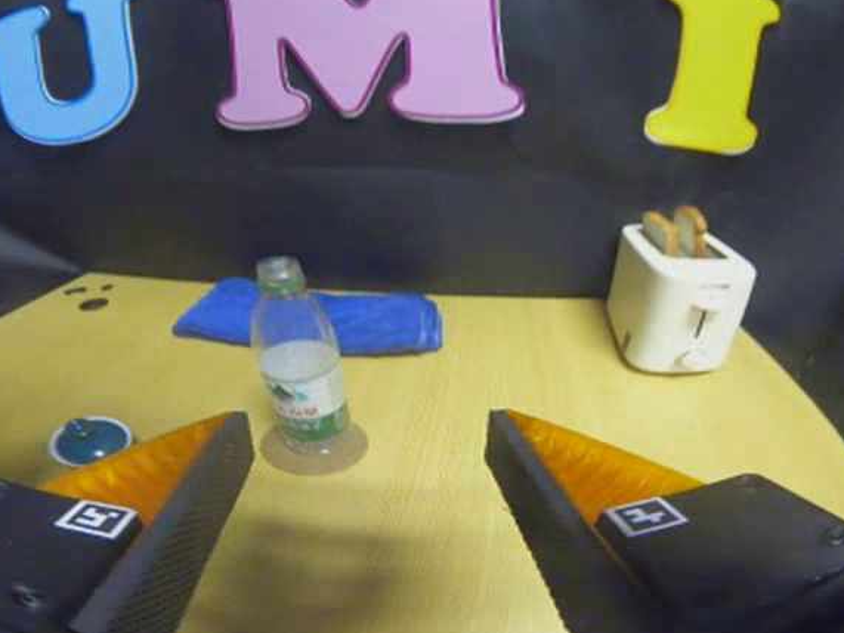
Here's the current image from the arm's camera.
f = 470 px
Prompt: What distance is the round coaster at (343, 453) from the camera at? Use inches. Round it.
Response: 16 in.

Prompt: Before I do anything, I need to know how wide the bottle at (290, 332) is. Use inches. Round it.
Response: 2 in.

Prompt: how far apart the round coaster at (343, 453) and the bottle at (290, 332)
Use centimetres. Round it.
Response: 16 cm.

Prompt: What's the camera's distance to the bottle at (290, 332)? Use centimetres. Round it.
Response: 33 cm.

